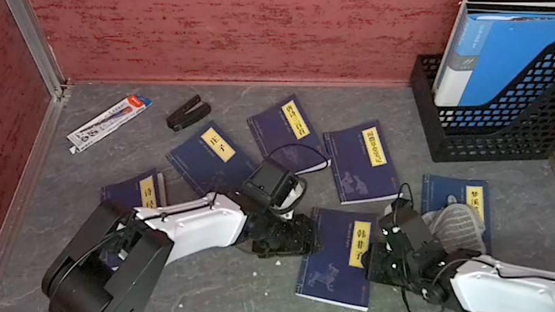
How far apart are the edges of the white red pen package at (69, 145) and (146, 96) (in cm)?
20.7
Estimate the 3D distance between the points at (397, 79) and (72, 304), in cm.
96.6
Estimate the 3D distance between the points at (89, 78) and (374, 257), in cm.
84.7
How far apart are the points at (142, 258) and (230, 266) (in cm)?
45.8
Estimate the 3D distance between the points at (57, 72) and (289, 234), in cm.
75.6
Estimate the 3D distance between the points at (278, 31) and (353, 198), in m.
0.413
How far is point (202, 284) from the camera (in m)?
0.914
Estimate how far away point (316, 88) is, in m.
1.239
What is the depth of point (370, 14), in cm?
109.1
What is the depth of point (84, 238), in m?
0.527
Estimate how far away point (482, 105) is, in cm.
107.4
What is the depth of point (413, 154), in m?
1.109
